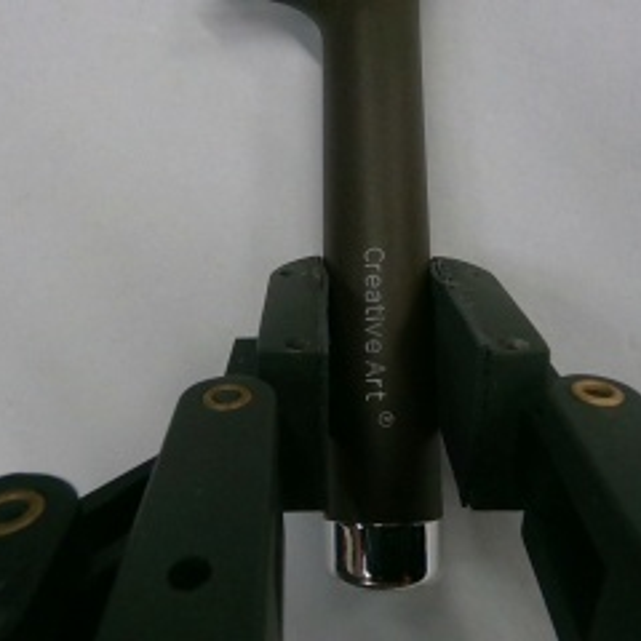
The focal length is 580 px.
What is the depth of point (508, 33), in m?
0.116
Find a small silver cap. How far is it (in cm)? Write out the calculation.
Pixel: (380, 554)
Opposite edges: (329, 555), (436, 555)
Apparent size = 436 - 329 = 107 px
Physical size ≈ 1.5 cm
Depth = focal length × physical size / apparent size = 580 × 1.5 / 107 = 8.1 cm
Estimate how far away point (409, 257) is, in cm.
8.4
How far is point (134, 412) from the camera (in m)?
0.114
